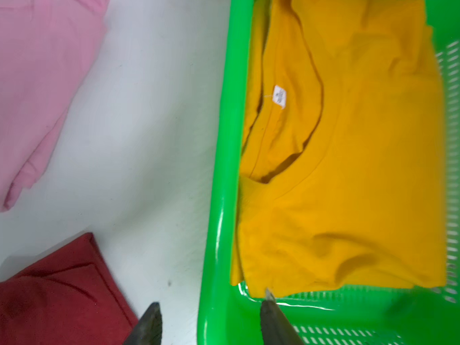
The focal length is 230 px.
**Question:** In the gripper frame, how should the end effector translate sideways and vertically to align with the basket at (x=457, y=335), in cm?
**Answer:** Right: 21.3 cm and down: 11.2 cm.

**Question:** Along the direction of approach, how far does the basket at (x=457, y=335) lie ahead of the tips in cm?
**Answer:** 5.8 cm.

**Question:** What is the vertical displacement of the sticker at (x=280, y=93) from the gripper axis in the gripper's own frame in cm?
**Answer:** Up: 6.6 cm.

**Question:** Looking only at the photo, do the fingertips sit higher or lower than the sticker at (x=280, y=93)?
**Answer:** Lower.

